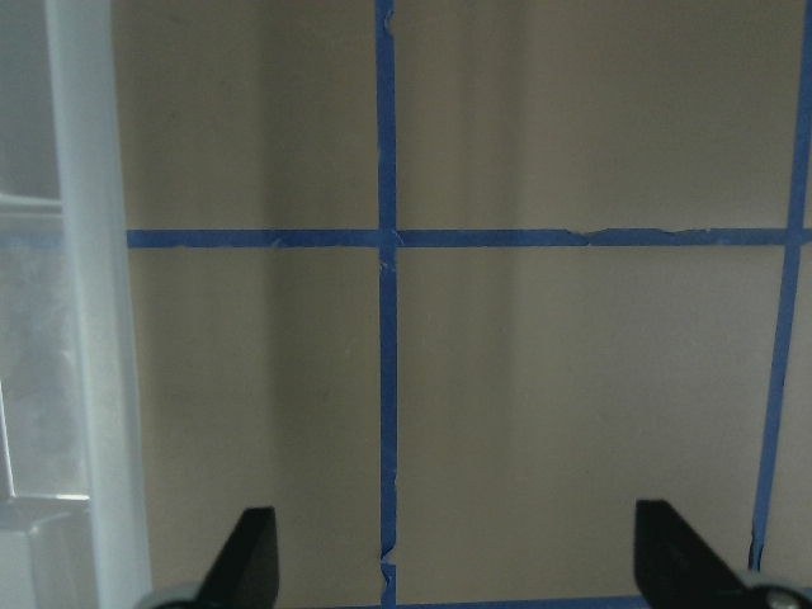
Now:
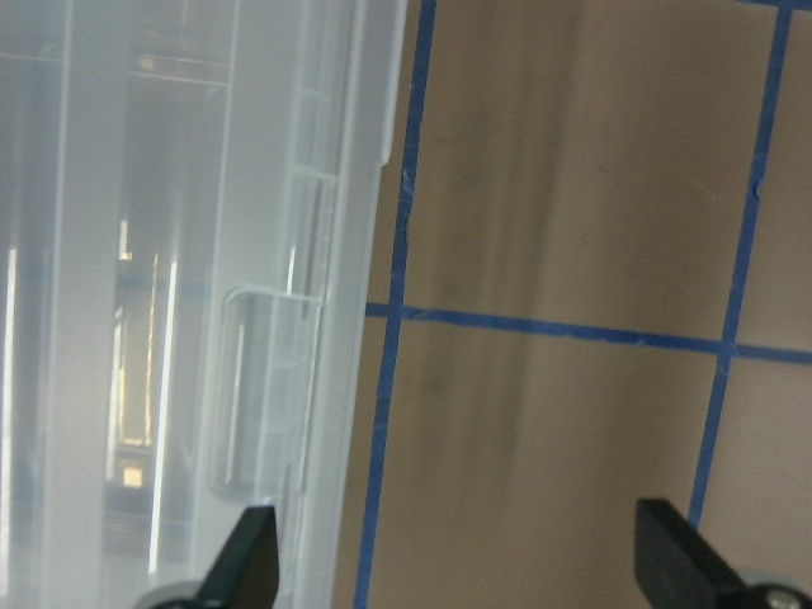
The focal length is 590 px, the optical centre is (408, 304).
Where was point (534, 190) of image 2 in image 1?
[97, 61]
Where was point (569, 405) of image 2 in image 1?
[205, 330]
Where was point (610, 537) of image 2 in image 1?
[294, 481]
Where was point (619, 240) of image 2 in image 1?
[222, 113]
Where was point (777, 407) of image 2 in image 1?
[465, 303]
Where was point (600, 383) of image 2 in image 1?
[239, 299]
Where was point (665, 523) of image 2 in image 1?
on the gripper
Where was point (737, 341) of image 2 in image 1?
[399, 227]
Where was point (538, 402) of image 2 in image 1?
[167, 331]
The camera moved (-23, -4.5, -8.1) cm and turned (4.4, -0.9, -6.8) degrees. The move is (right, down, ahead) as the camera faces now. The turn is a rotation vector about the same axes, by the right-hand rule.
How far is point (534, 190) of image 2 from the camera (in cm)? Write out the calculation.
Same point in image 1: (97, 61)
Lens distortion: small
Without the rotation = (97, 61) rotated by (-4.4, 0.9, 6.8) degrees = (145, 81)
Parallax in x = 145 − 534 = -389 px
Pixels from centre = 145 − 408 = -263 px
Depth = (focal length × move right − pixels from centre × move ahead) / parallax = (590 × (-23) − (-263) × (-8.1)) / (-389) = (-13570 − 2130.3) / (-389) = -15700.3 / (-389) = 40.4 cm
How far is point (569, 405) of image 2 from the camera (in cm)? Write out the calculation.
Same point in image 1: (205, 330)
Lens distortion: small
Without the rotation = (205, 330) rotated by (-4.4, 0.9, 6.8) degrees = (210, 352)
Parallax in x = 210 − 569 = -359 px
Pixels from centre = 210 − 408 = -198 px
Depth = (focal length × move right − pixels from centre × move ahead) / parallax = (590 × (-23) − (-198) × (-8.1)) / (-359) = (-13570 − 1603.8) / (-359) = -15173.8 / (-359) = 42.3 cm
